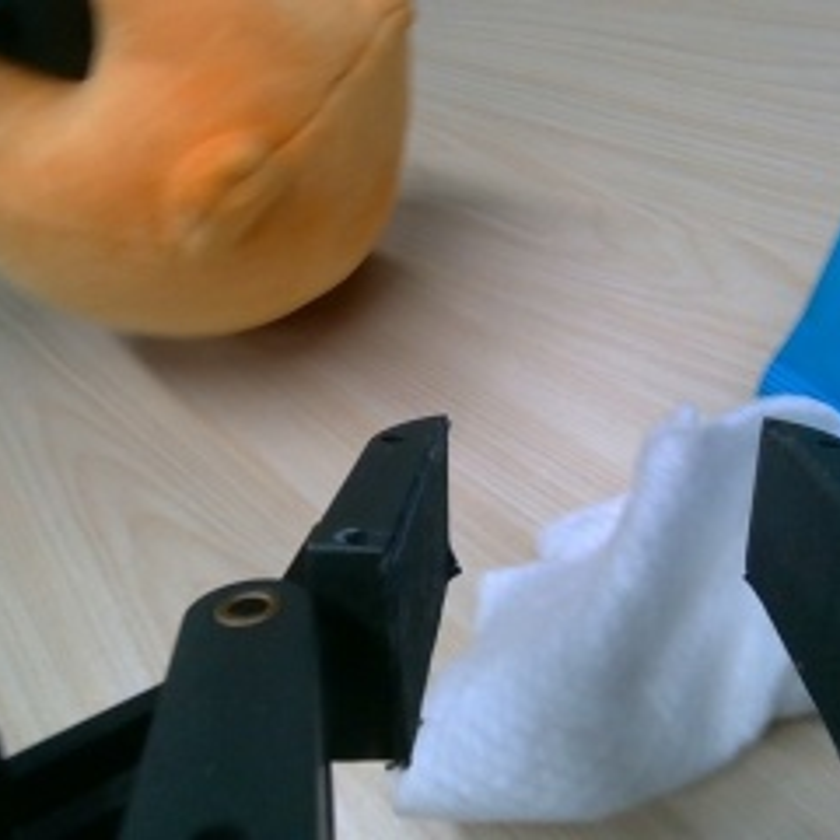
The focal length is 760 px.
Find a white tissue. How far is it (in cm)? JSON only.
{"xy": [617, 680], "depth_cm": 13.1}
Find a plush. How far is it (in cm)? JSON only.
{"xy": [169, 190], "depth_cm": 18.1}
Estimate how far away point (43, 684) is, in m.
0.188
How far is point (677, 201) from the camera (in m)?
0.265
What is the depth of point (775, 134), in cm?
28.0
